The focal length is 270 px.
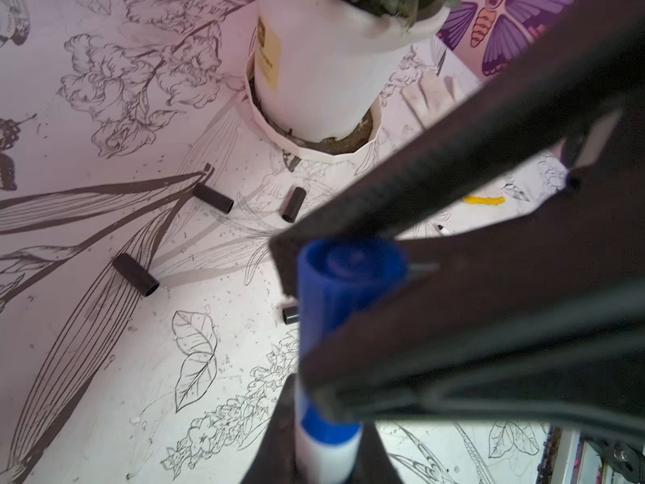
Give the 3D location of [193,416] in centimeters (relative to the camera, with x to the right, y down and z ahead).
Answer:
(-9.4, 11.9, 19.9)

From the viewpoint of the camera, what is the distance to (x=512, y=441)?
0.910 feet

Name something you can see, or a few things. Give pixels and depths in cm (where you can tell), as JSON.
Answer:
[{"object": "slim white plastic marker pen", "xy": [327, 455], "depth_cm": 5.5}, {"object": "short blue cylindrical cap", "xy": [346, 284]}]

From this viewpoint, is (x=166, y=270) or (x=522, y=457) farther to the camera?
(x=522, y=457)

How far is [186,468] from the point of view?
0.622ft

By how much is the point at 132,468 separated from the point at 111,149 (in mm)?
231

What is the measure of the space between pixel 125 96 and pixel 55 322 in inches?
7.67

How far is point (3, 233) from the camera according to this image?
7.64 inches

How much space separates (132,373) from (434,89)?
0.479 meters

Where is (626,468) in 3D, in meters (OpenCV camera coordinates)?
(0.326, 0.227, 0.301)

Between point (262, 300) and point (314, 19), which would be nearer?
point (314, 19)

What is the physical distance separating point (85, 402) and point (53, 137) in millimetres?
199

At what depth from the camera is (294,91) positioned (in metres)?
0.249

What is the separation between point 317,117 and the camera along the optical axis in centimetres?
27.1

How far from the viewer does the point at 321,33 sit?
7.65 inches

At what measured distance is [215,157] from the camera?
26.7 cm

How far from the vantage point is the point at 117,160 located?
235 mm
